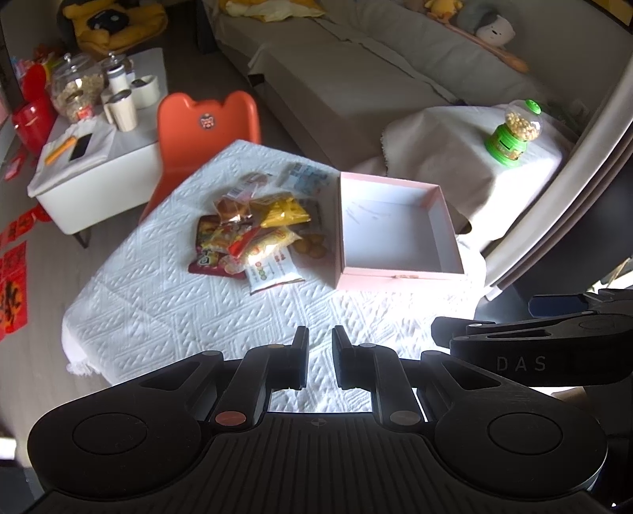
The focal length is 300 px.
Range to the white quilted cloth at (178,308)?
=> 40.2 cm.
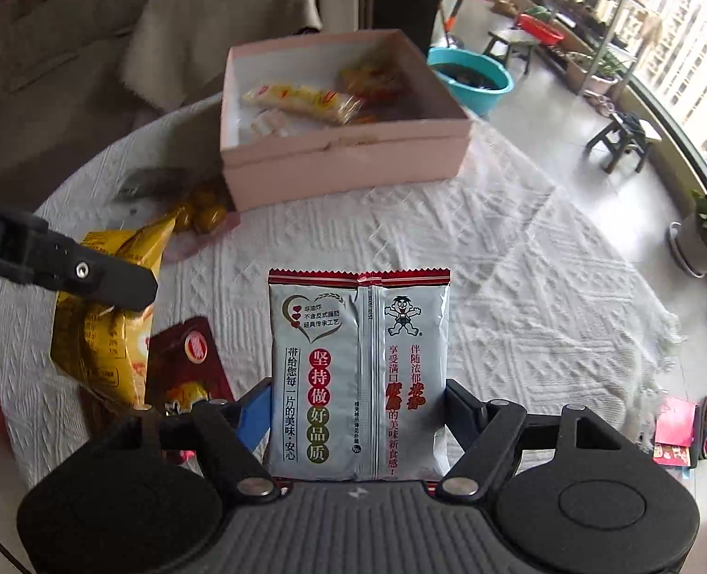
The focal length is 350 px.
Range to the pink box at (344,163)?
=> 26.8 cm.
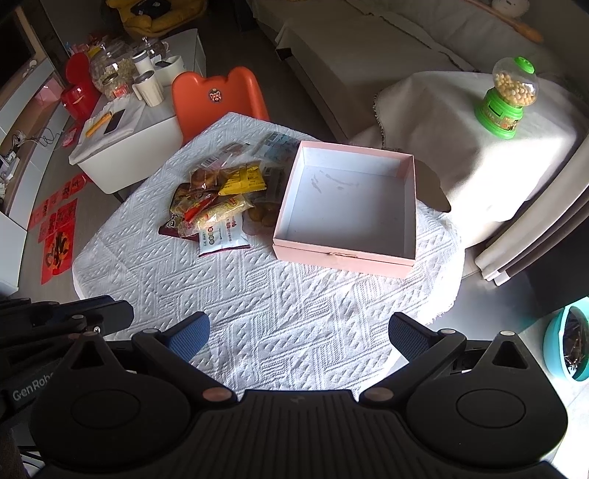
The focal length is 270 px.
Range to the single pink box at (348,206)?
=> 46.2 cm.
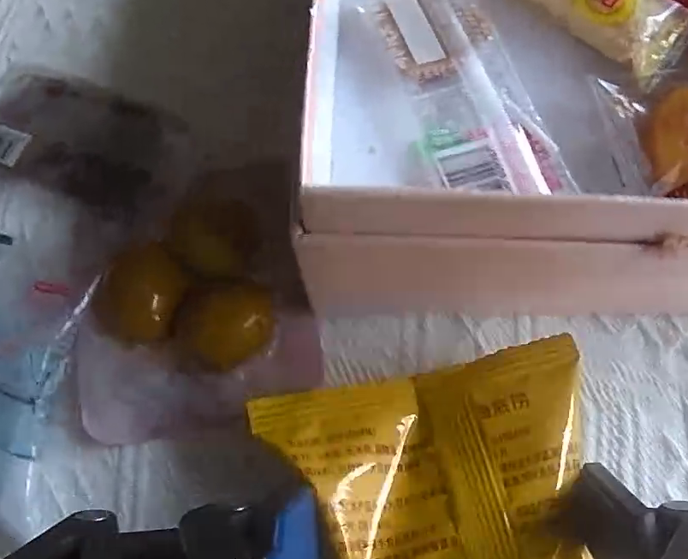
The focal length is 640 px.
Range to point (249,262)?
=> 18.7 cm.
